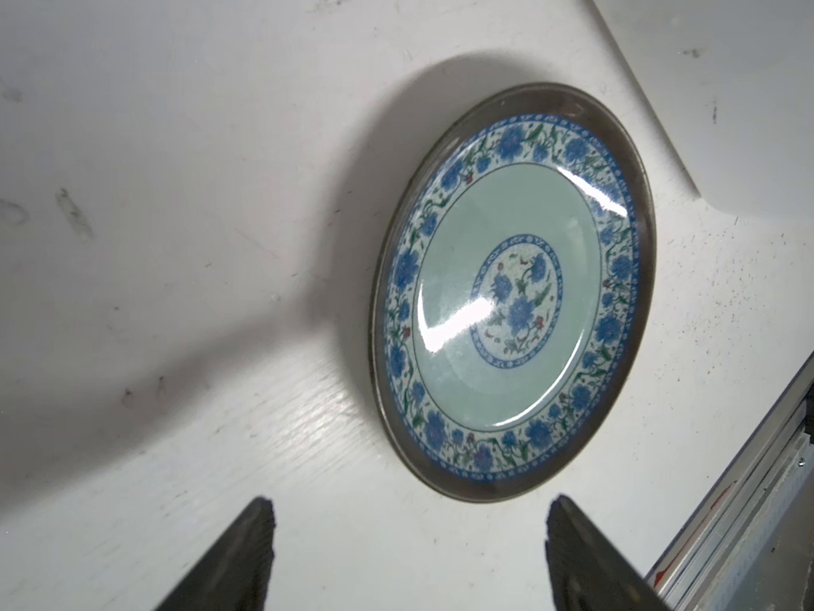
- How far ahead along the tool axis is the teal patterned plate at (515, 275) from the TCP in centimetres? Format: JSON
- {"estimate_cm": 8.8}
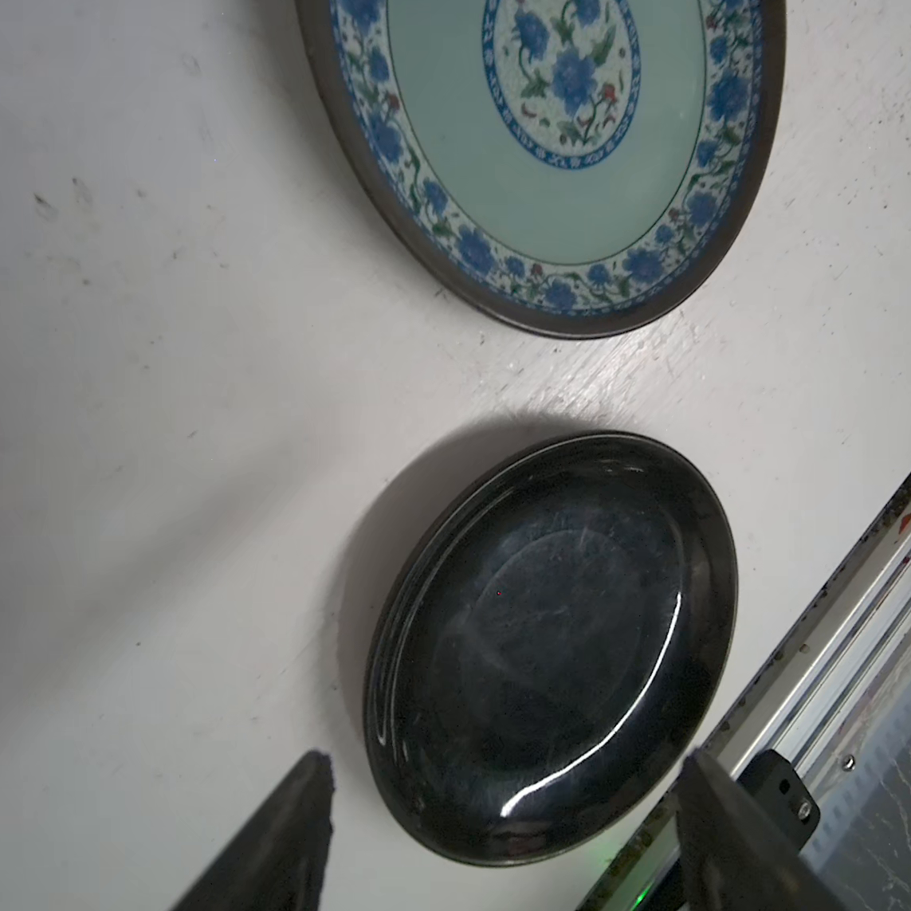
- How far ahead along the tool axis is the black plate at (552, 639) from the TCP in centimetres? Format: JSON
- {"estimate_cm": 8.7}
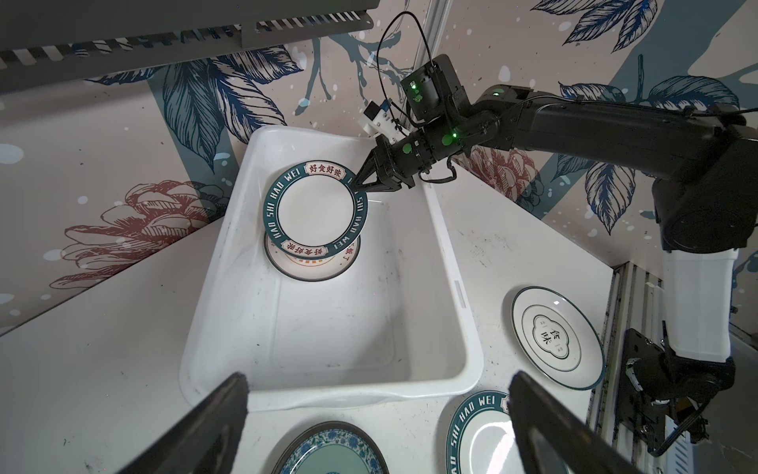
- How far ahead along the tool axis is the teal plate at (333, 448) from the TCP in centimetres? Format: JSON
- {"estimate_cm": 13.2}
